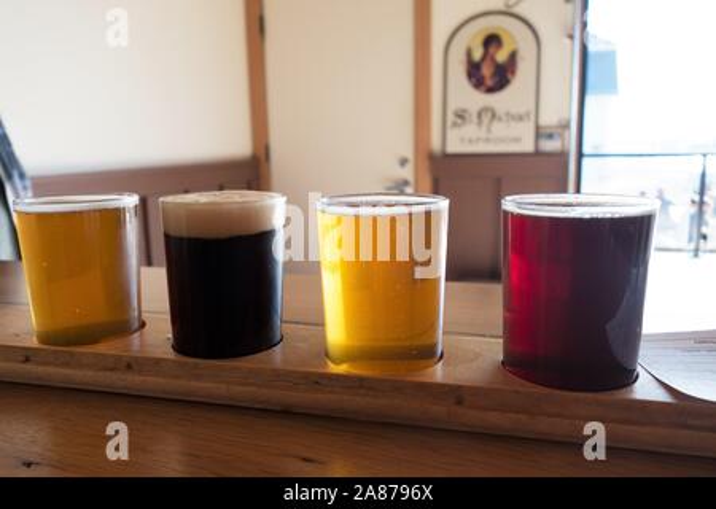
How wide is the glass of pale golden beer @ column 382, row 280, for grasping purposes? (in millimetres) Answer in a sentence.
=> Measured across, the glass of pale golden beer @ column 382, row 280 comes to 57 millimetres.
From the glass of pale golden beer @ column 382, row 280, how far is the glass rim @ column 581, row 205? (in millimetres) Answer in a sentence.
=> The direct distance between the glass of pale golden beer @ column 382, row 280 and the glass rim @ column 581, row 205 works out to 98 millimetres.
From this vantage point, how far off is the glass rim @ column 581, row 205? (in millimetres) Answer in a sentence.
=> The camera depth at the glass rim @ column 581, row 205 is 421 millimetres.
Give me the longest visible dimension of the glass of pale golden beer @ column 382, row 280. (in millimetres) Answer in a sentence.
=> From one end to the other, the glass of pale golden beer @ column 382, row 280 is roughly 82 millimetres.
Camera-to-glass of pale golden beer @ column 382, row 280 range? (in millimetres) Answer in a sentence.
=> The distance from the camera to the glass of pale golden beer @ column 382, row 280 is 419 millimetres.
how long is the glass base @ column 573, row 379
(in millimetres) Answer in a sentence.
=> The actual length of the glass base @ column 573, row 379 is close to 58 millimetres.
